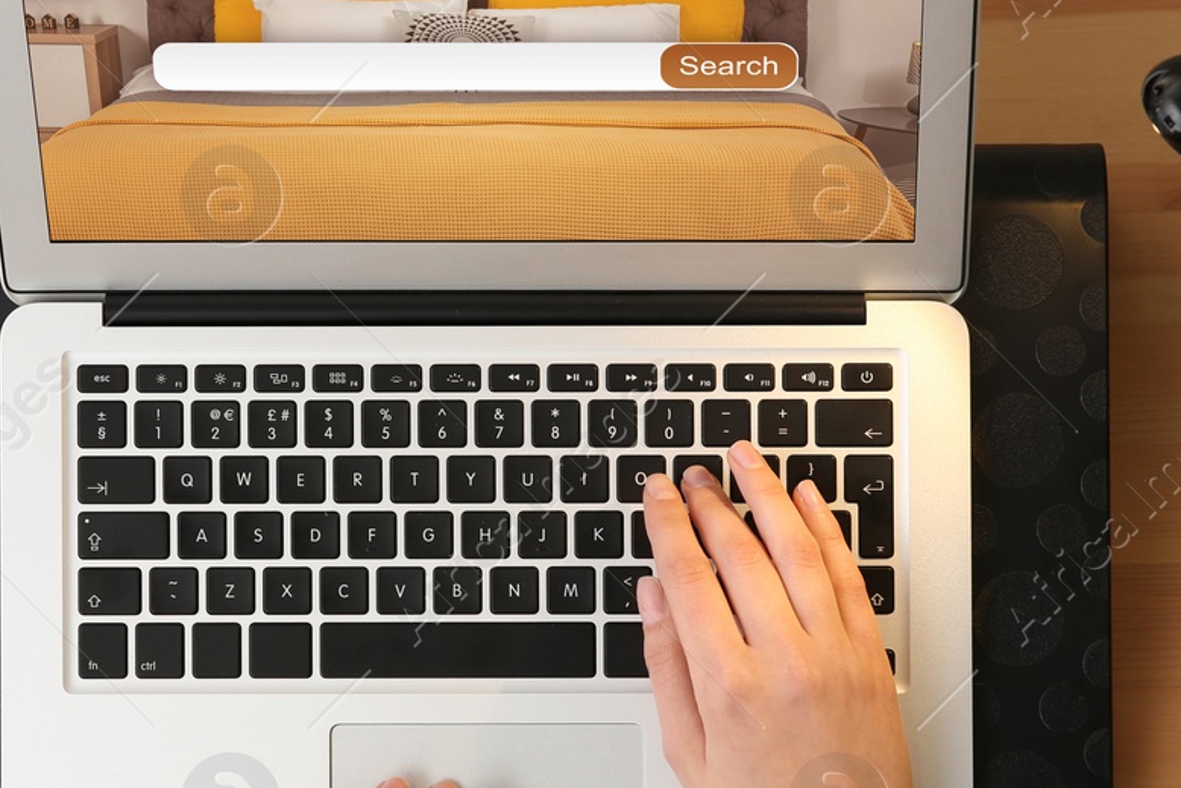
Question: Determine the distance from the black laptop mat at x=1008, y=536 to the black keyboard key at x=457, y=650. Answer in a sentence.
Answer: The vector from the black laptop mat at x=1008, y=536 to the black keyboard key at x=457, y=650 has a length of 19.0cm.

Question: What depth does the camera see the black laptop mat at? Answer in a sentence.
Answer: Looking through the camera, the black laptop mat is about 59.6cm away.

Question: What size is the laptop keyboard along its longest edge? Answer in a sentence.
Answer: At its longest, the laptop keyboard measures roughly 27.2cm.

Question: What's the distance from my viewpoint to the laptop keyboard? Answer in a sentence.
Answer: The laptop keyboard has a depth from the camera of 58.3cm.

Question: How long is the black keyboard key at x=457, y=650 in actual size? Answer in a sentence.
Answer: The overall length of the black keyboard key at x=457, y=650 works out to 8.9cm.

